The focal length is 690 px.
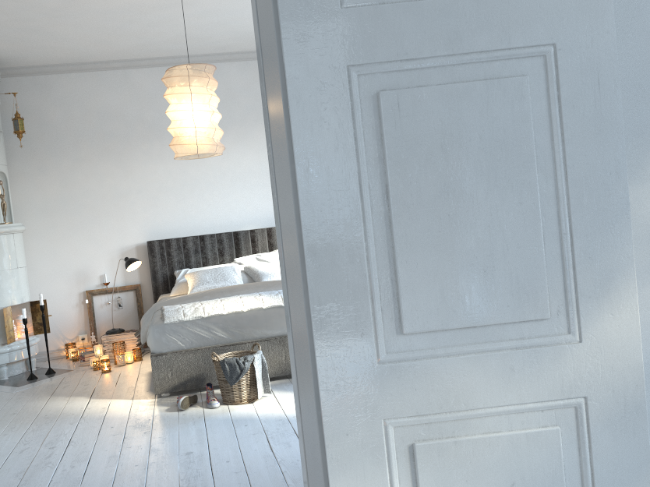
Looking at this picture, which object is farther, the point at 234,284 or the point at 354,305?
the point at 234,284

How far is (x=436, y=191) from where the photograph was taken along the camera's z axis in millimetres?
1399

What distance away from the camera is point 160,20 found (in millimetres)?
5470

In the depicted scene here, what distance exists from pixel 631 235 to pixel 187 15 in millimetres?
4691

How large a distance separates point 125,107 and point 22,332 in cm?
235

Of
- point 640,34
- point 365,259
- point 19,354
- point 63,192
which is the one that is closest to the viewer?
point 365,259

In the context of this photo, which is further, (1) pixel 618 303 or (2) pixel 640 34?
(2) pixel 640 34

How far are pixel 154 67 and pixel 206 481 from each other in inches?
186

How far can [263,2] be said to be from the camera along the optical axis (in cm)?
154

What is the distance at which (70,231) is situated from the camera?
6.65 metres

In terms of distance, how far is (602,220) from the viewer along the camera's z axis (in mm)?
1422

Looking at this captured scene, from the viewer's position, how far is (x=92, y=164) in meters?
6.67

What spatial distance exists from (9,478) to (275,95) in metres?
2.89

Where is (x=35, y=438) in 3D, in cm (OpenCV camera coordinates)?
(-175, 118, 411)

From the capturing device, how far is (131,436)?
3.97 metres

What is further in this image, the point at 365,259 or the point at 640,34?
the point at 640,34

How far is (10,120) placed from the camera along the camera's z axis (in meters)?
6.50

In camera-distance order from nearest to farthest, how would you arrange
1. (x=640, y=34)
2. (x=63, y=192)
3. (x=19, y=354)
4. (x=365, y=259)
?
(x=365, y=259), (x=640, y=34), (x=19, y=354), (x=63, y=192)

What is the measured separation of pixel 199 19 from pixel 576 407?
4.89 meters

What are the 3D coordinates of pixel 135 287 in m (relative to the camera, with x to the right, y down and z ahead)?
(-1.88, 0.44, 6.77)

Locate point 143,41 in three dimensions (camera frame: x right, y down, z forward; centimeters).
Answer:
(-161, -178, 604)

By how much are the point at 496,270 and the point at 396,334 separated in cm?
24

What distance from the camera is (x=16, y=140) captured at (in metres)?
6.52
